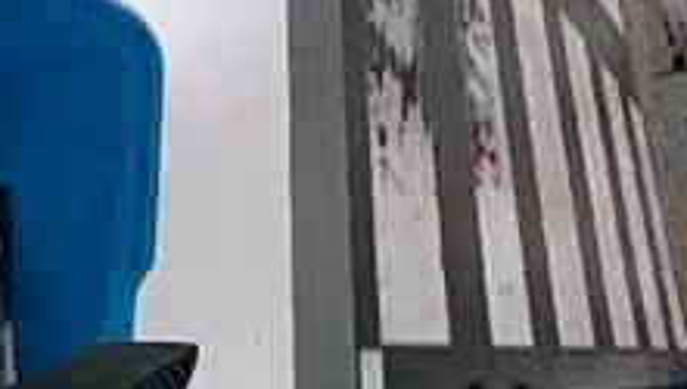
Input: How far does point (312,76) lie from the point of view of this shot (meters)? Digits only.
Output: 1.94
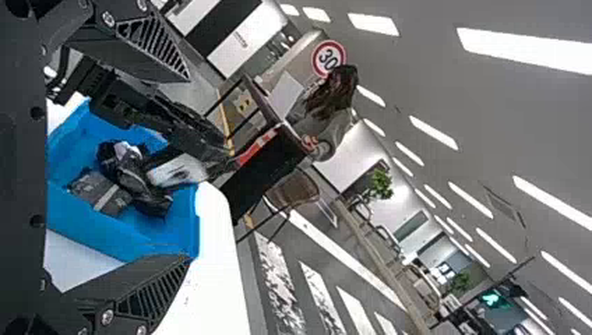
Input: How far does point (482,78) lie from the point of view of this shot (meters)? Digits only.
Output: 3.16
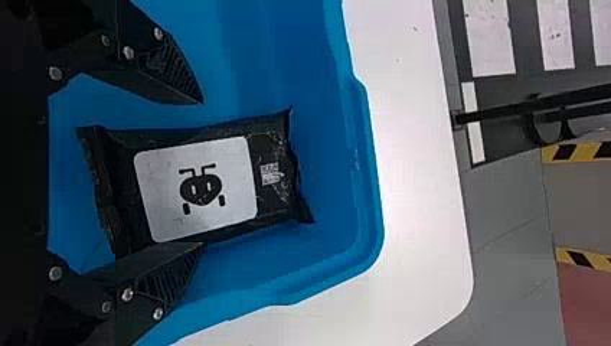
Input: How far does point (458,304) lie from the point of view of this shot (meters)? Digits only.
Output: 0.36
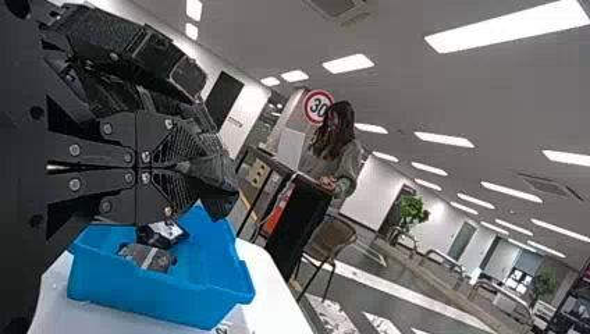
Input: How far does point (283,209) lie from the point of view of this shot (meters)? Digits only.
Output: 2.34
